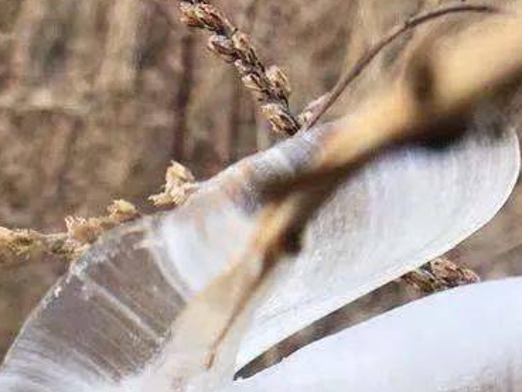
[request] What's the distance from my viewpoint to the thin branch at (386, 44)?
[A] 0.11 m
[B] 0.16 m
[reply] [B] 0.16 m
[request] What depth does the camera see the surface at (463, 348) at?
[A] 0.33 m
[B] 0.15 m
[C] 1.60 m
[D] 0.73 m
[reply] [B] 0.15 m
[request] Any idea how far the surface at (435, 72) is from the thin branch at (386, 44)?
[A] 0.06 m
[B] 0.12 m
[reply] [A] 0.06 m
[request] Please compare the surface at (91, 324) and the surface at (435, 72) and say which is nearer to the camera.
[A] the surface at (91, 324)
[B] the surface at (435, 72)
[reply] [B] the surface at (435, 72)
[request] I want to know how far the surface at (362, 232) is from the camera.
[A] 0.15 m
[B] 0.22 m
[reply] [A] 0.15 m
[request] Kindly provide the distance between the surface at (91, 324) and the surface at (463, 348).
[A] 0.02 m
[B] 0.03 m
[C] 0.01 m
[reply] [B] 0.03 m
